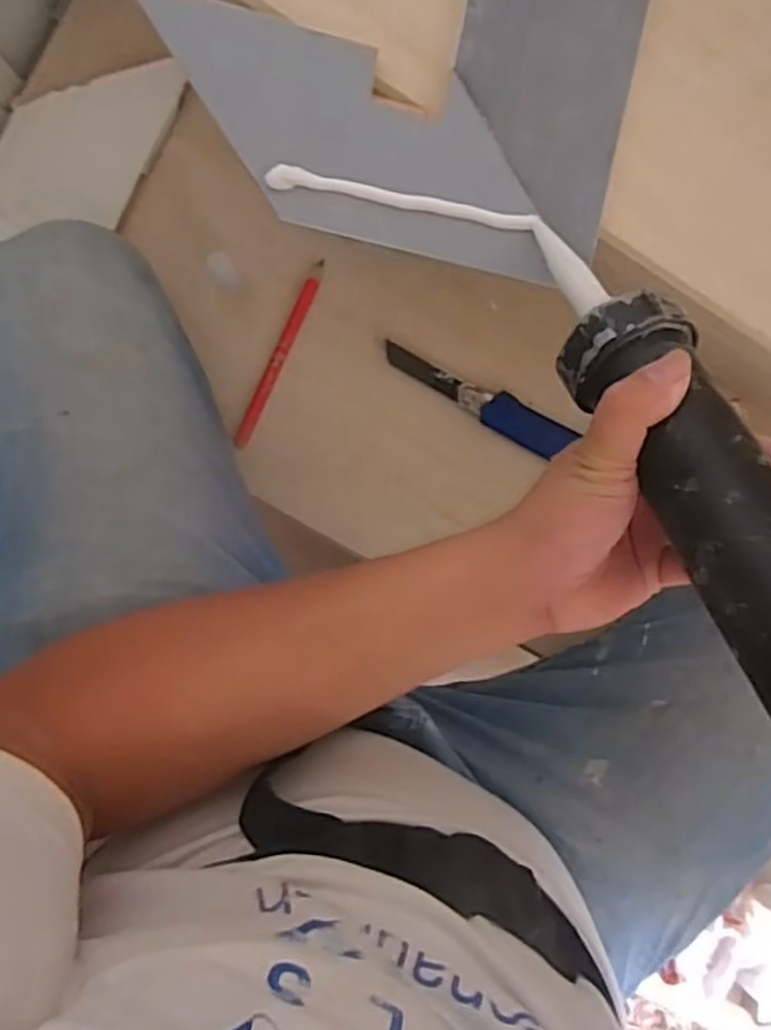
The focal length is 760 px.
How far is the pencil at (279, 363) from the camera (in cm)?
59.9
